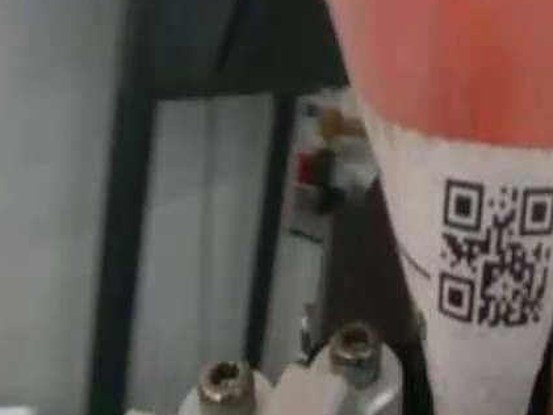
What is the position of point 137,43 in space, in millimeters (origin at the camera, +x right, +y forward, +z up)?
(-155, 784, 142)

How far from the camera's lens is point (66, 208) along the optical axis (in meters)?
0.877

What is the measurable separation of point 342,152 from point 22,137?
121.7 centimetres

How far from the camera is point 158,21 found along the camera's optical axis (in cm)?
78.0

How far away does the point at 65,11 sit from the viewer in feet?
2.637

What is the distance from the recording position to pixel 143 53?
31.01 inches

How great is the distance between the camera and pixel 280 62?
94.8 centimetres

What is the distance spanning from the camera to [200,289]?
121.2 cm

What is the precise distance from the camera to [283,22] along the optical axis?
93.0cm

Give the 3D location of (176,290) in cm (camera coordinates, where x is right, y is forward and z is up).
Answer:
(-15.9, 113.1, -10.5)

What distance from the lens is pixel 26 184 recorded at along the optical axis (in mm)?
810

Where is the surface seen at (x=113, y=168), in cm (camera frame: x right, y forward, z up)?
(-19.1, 83.0, 3.5)

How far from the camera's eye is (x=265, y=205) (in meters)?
1.324

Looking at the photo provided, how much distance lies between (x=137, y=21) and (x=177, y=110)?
0.840 ft

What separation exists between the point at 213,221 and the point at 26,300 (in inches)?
16.08
